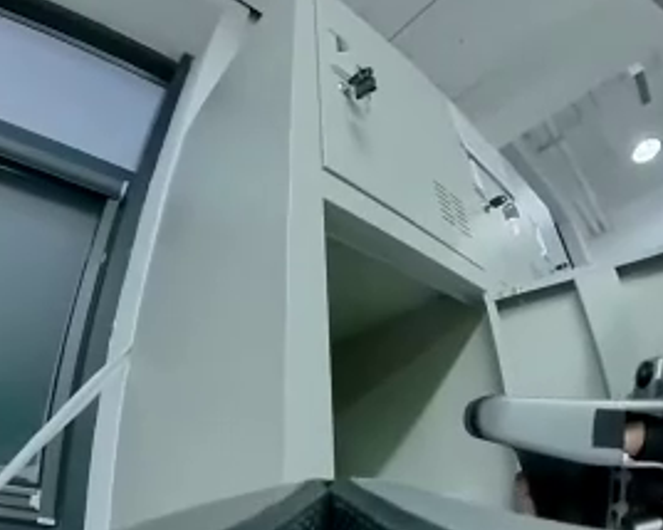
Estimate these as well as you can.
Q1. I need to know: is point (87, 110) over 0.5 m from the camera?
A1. yes

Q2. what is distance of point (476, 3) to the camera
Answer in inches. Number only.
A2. 59.1

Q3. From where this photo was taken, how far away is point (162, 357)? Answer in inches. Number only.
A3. 14.5

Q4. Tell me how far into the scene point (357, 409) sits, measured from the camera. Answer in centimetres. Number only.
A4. 52.1

